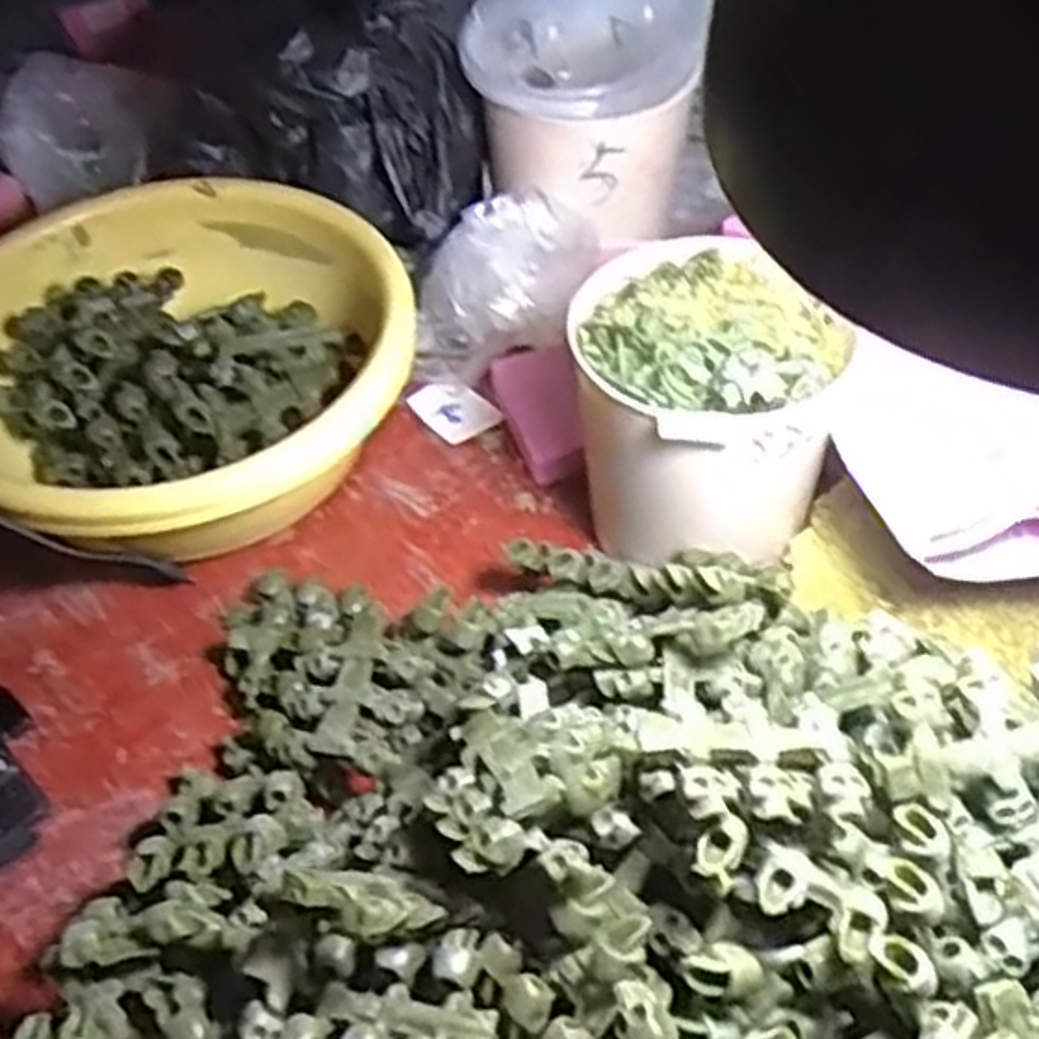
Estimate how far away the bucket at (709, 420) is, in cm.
49.5
